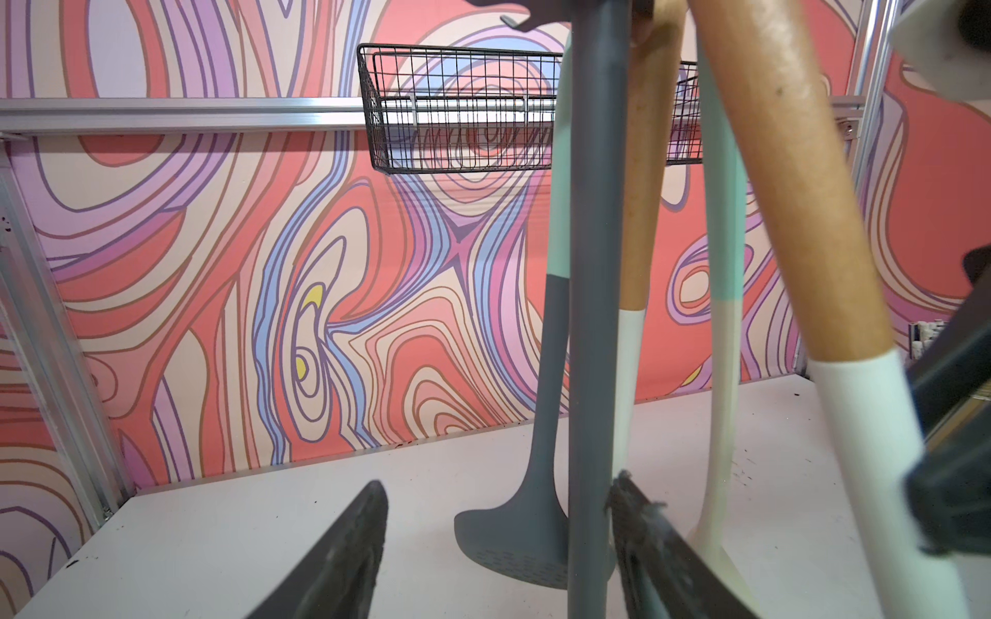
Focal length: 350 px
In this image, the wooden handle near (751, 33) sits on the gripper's right.
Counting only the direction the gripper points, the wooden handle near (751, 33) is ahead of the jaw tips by 1.4in.
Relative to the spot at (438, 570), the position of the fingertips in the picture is higher.
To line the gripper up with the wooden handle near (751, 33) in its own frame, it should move 2.3in right and 4.1in up.
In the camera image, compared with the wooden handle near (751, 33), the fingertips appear lower.
